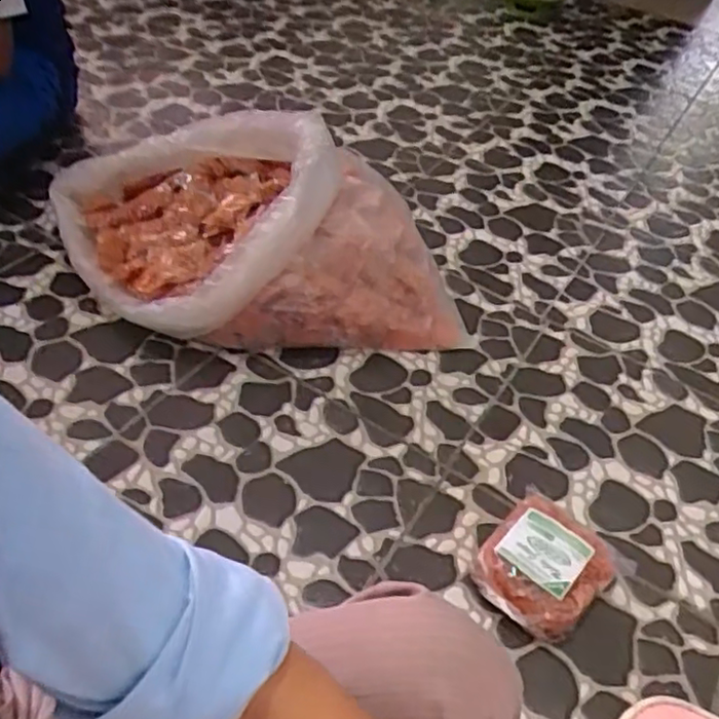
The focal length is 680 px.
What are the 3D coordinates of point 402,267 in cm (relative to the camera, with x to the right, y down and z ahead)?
(6.5, -13.9, 103.6)

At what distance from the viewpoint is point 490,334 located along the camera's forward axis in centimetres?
112.8

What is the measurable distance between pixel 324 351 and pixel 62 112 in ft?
2.02

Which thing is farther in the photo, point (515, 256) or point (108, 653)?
point (515, 256)

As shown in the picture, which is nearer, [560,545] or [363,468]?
[560,545]

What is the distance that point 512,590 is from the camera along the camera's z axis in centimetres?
78.9

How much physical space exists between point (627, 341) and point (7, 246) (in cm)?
101.2

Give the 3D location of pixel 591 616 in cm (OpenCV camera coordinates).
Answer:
(27.8, 30.9, 82.1)

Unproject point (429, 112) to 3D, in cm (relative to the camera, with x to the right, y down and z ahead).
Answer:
(14.8, -52.1, 144.2)

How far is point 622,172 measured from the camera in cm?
146.9

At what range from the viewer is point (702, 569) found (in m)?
0.89

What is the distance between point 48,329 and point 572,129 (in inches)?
46.33

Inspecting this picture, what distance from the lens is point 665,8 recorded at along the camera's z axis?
2013 millimetres

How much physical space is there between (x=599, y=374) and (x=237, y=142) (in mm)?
682

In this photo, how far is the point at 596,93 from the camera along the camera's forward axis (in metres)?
1.62

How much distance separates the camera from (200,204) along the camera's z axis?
1042mm

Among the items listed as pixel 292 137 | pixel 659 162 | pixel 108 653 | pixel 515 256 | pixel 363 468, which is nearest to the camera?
pixel 108 653

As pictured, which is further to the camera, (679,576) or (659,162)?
(659,162)

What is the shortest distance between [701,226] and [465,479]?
2.741 ft

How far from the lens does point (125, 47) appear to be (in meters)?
1.35

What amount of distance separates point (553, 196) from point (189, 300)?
78.8 centimetres

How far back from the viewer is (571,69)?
5.464 feet

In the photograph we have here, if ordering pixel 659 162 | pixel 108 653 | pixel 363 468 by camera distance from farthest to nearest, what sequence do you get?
pixel 659 162 → pixel 363 468 → pixel 108 653
